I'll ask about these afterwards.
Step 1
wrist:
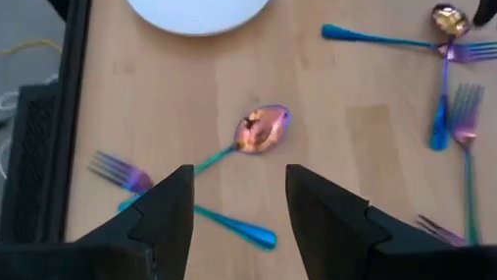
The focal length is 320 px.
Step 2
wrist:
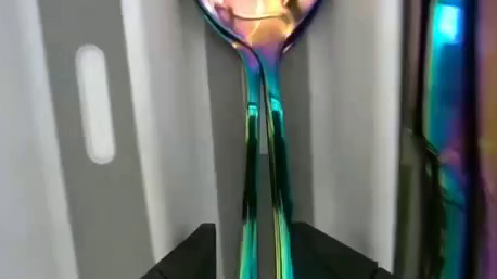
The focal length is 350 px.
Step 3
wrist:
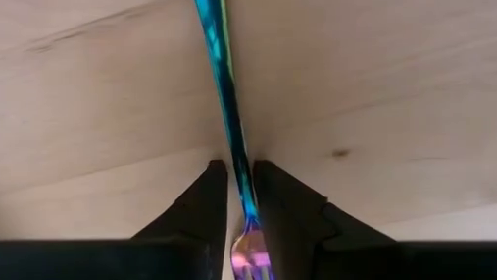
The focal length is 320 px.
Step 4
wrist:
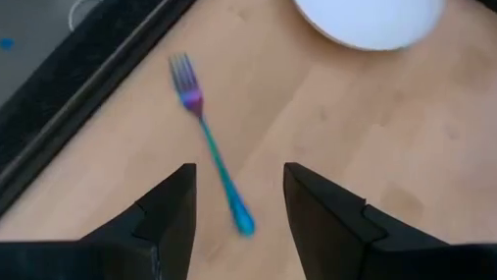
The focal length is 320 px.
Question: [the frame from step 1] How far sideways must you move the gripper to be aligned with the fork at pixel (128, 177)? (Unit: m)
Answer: left by 0.103 meters

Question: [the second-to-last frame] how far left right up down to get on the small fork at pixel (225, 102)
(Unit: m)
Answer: left by 0.008 meters; up by 0.033 meters

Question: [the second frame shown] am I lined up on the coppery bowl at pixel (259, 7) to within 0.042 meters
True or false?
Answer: false

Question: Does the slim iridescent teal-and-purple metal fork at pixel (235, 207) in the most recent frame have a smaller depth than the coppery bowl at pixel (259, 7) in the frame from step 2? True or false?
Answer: false

